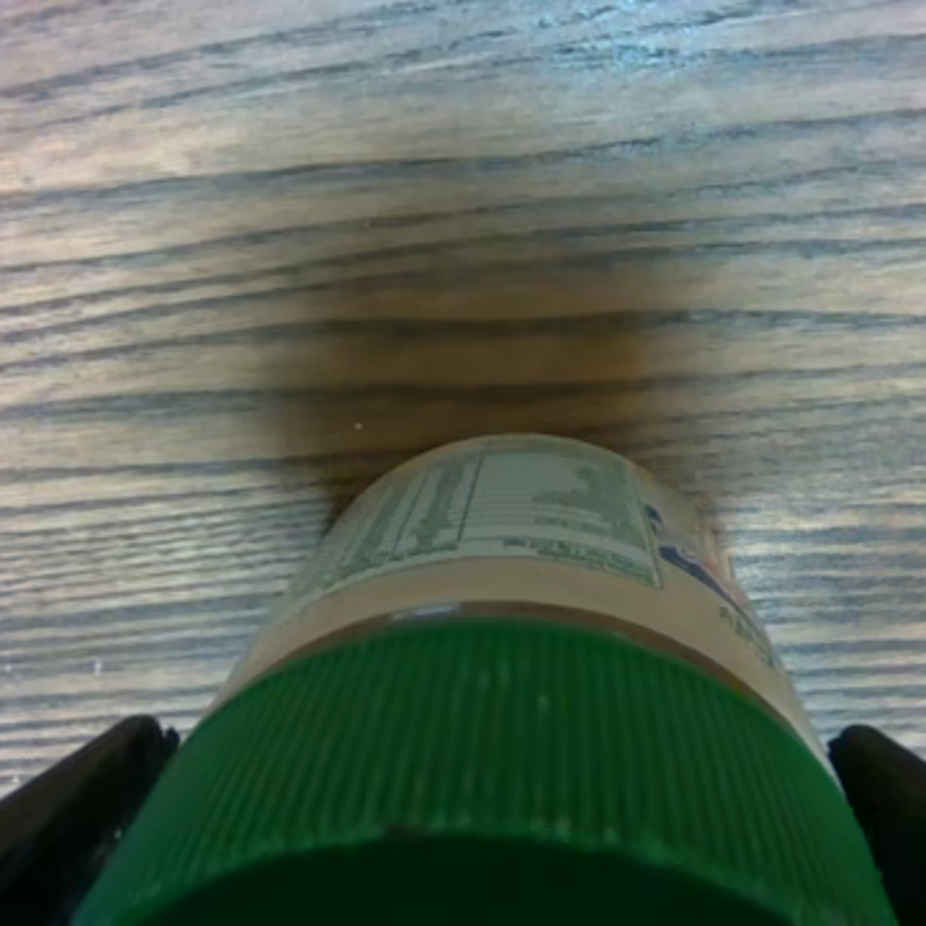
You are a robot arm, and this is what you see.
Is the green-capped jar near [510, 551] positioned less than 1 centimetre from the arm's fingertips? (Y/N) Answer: N
